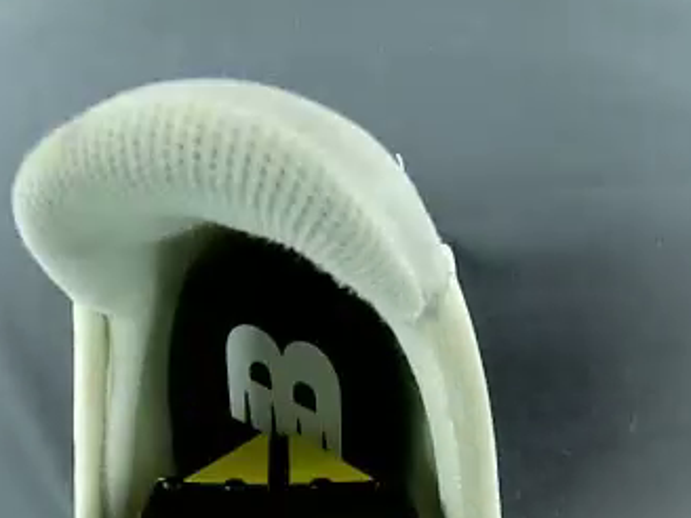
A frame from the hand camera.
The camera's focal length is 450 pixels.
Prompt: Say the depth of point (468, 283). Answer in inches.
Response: 5.9 inches

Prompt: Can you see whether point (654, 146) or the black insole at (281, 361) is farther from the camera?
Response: point (654, 146)

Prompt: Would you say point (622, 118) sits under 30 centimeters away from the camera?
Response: yes

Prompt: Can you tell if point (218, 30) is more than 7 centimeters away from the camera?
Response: yes

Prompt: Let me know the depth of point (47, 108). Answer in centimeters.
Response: 16.8 centimeters

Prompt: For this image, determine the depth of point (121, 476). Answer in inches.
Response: 2.9 inches

